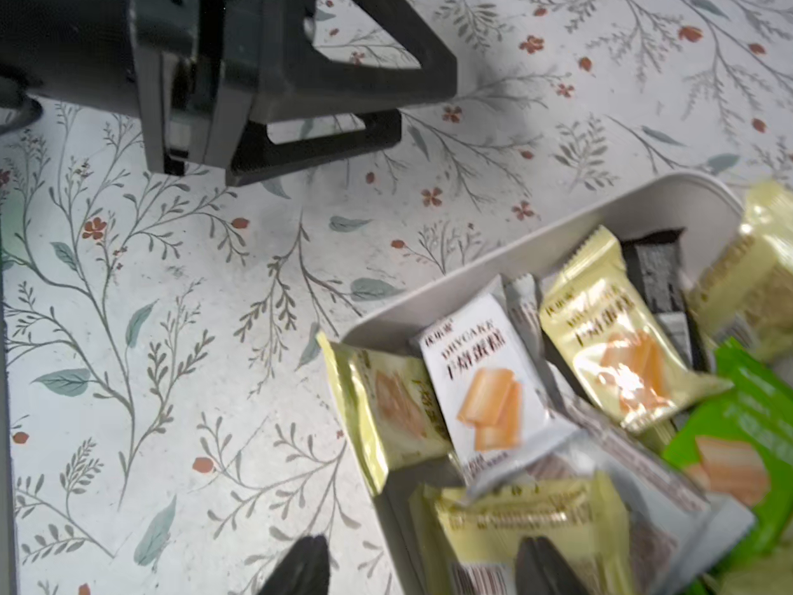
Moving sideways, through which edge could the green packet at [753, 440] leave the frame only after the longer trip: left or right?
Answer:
Left.
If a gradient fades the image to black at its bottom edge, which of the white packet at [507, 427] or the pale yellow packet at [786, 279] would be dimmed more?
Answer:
The white packet.
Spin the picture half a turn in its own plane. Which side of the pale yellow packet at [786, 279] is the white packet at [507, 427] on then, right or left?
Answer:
Right.
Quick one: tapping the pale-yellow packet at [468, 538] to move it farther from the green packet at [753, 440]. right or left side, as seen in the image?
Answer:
Right.
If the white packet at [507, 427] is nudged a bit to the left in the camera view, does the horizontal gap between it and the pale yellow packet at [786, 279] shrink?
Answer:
No.
